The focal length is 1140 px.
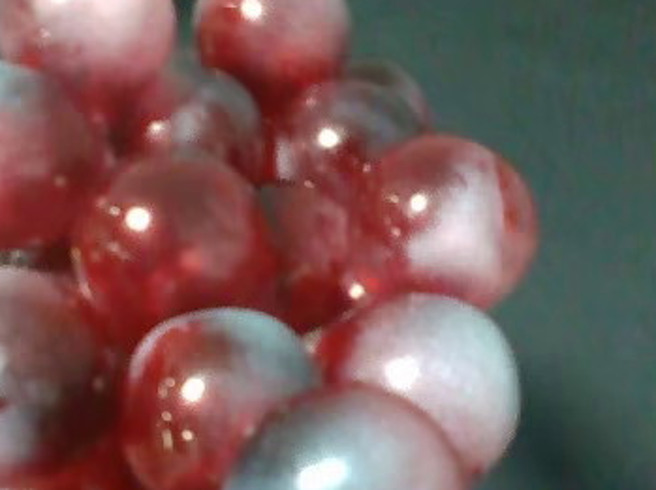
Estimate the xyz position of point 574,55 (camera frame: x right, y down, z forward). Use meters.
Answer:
(0.089, -0.068, 0.430)

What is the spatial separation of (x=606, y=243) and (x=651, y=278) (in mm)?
20

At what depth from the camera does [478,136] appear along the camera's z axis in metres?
0.426

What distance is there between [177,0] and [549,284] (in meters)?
0.172

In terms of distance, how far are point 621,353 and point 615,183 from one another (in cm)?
6.2

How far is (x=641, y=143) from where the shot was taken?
0.426 m

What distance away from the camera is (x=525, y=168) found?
1.392 ft

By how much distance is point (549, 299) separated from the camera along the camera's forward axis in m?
0.418

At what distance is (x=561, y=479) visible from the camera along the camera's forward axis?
0.409 meters

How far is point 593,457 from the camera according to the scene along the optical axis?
16.16 inches

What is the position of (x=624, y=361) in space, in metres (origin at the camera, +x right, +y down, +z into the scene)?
(0.106, 0.042, 0.415)

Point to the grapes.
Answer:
[226,344]

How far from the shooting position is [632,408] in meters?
0.413

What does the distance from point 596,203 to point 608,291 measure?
3.2 centimetres

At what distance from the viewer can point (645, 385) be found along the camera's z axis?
414mm
